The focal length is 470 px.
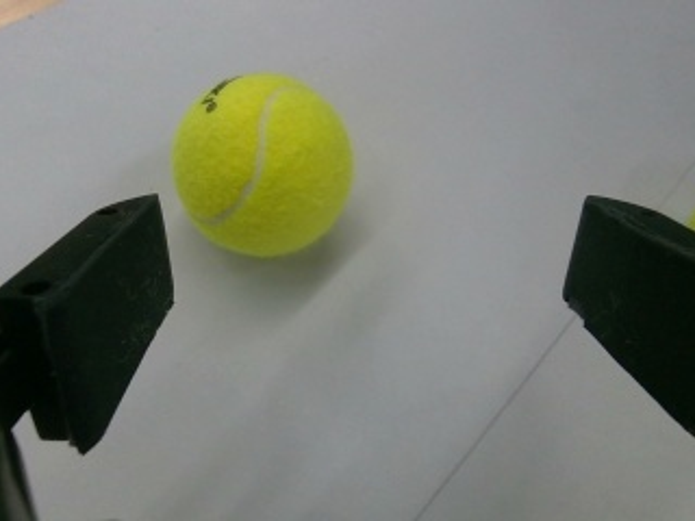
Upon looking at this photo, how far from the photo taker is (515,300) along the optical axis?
19.8 centimetres

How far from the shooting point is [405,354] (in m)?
0.181

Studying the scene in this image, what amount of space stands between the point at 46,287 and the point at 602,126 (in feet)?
0.877

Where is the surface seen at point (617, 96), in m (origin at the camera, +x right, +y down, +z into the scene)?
(0.151, -0.091, 0.263)

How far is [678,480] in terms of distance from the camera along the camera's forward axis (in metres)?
0.172

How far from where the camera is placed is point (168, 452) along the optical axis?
0.513 feet

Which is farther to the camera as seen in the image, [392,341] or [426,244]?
[426,244]

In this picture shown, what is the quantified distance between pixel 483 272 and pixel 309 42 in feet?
0.511

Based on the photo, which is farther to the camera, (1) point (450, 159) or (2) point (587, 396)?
(1) point (450, 159)

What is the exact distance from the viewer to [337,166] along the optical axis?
15.9cm

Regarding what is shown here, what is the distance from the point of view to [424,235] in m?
0.206

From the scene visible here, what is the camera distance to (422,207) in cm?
21.3

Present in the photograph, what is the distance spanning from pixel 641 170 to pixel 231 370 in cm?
22.1

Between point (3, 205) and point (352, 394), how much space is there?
0.538 feet

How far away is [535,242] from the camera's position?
21.2cm

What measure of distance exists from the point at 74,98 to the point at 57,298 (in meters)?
0.200

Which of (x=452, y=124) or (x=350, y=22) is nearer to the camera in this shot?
(x=452, y=124)

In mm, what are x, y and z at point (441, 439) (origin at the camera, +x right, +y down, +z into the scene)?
(34, 64, 169)

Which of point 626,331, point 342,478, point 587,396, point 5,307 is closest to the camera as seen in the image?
point 5,307

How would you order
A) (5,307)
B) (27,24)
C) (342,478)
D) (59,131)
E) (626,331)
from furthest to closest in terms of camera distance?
(27,24)
(59,131)
(342,478)
(626,331)
(5,307)

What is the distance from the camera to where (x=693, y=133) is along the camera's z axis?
25.6 centimetres

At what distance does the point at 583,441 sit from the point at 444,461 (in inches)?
2.13

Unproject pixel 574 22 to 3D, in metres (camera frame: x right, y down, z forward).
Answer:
(0.139, -0.146, 0.289)
